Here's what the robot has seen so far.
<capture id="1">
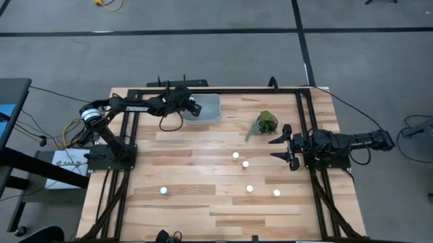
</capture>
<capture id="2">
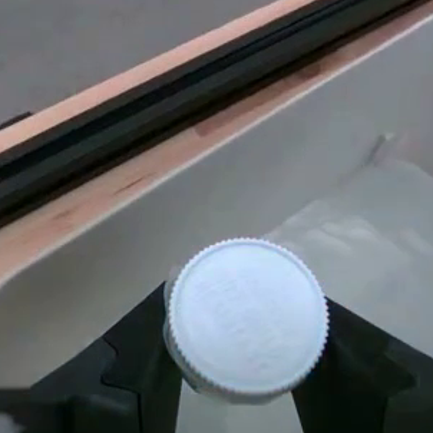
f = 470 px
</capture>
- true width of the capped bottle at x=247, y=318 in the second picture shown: 1.1 in.
